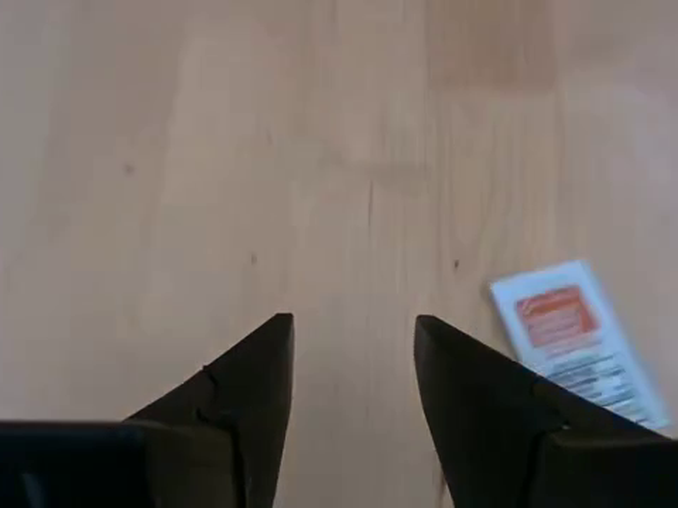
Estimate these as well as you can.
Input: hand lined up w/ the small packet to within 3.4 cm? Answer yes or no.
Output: No
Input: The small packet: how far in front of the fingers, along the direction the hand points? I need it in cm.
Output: 3.5
